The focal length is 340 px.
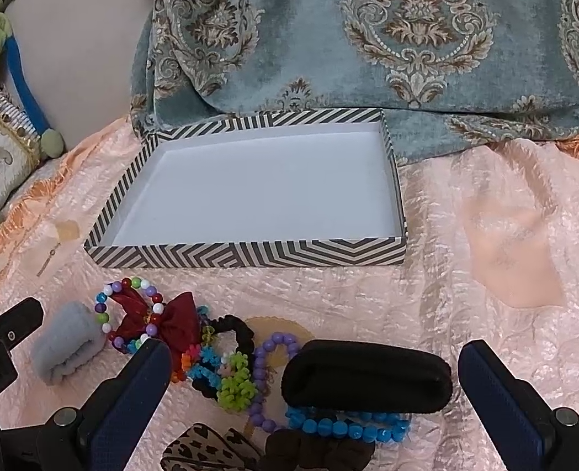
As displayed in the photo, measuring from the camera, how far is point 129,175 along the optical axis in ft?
1.359

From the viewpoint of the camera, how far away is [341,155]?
0.408 m

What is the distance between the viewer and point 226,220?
14.23 inches

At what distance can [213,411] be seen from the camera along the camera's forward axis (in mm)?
219

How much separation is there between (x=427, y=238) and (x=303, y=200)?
13.8 cm

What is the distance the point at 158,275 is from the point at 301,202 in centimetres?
16.7

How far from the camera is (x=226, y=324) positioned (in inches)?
10.35

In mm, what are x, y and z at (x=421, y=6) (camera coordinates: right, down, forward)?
(172, -311, 359)

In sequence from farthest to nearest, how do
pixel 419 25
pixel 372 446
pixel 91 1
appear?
pixel 91 1, pixel 419 25, pixel 372 446

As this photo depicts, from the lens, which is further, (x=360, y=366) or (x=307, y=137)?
(x=307, y=137)

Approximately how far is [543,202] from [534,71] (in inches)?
7.76

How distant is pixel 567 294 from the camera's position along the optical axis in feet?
0.727

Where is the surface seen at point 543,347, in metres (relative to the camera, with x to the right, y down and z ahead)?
(0.194, 0.086, 0.197)

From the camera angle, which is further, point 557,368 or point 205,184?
point 205,184

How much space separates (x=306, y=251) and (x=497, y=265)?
175 millimetres

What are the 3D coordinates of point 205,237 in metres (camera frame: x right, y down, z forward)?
(-0.089, 0.002, 0.350)

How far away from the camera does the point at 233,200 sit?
0.381 meters

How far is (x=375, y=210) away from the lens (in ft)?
1.100

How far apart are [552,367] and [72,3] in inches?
36.61

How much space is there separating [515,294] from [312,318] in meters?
0.175

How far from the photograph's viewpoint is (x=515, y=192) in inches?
12.68

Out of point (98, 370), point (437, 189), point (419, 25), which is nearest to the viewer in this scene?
point (98, 370)

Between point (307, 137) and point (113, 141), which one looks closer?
point (307, 137)
